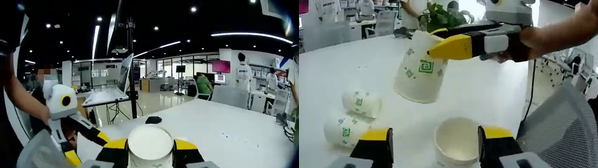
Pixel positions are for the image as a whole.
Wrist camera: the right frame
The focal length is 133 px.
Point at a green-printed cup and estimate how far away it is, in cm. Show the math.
Location: (419, 72)
Edge pixels: (412, 100), (433, 36)
Size in the image = sqrt((433 - 412)^2 + (100 - 36)^2) = 67 px
Physical size: about 8.5 cm
Distance from the camera = focal length * physical size / size in the image = 133 * 8.5 / 67 = 16.9 cm
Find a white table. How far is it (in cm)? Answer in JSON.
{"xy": [325, 72], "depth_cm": 44.3}
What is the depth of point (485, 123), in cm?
30.1
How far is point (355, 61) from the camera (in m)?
0.579
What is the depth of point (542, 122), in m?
0.231
